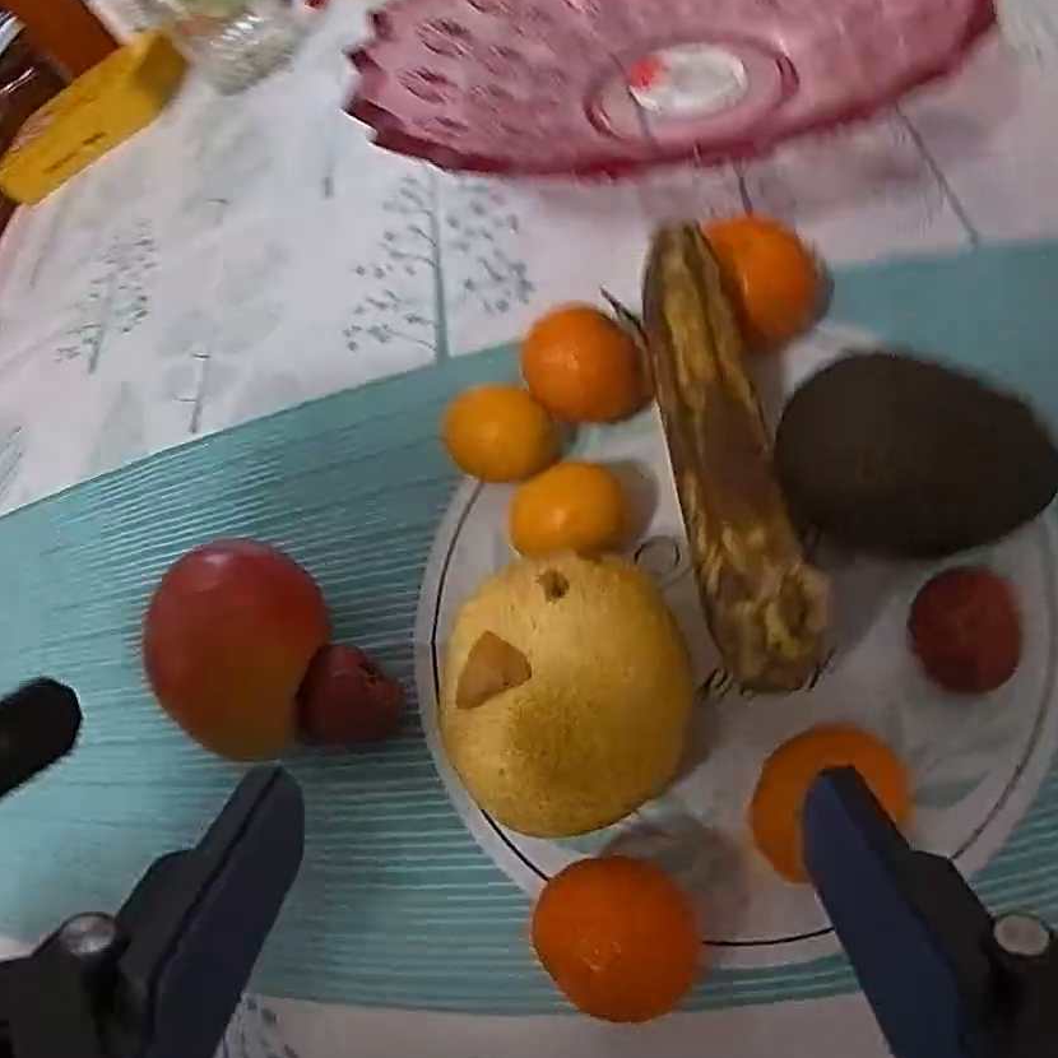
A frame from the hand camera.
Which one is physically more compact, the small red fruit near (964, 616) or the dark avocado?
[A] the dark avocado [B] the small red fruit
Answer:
B
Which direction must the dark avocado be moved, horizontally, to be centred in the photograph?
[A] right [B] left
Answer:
B
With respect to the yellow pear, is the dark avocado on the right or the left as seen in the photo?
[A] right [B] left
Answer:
A
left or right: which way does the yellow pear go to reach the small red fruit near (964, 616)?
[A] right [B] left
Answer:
A
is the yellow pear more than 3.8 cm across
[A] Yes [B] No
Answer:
A
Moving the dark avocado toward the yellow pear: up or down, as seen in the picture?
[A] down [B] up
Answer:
A
